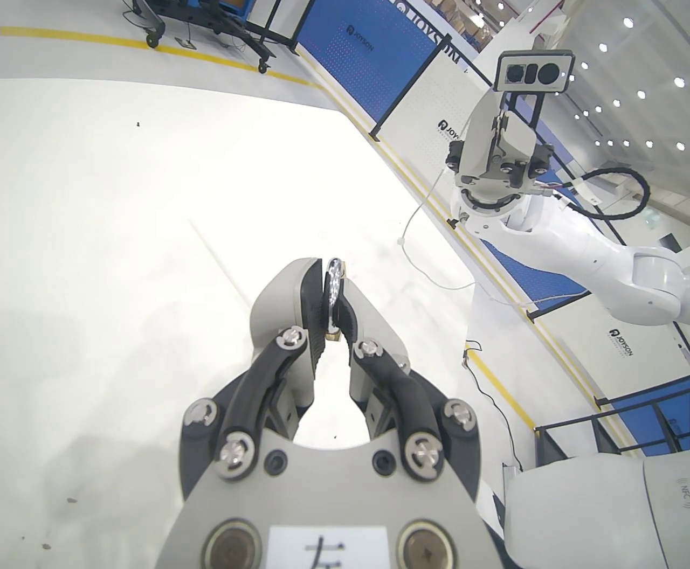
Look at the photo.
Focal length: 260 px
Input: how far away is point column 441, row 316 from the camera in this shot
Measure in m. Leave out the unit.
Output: 0.476
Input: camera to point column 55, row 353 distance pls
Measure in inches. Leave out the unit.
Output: 5.8
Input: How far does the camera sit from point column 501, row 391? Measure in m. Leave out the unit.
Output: 1.887
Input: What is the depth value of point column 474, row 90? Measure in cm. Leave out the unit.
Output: 235.9
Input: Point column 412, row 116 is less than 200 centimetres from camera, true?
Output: No.
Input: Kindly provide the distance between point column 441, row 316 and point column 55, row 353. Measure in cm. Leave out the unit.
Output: 49.6
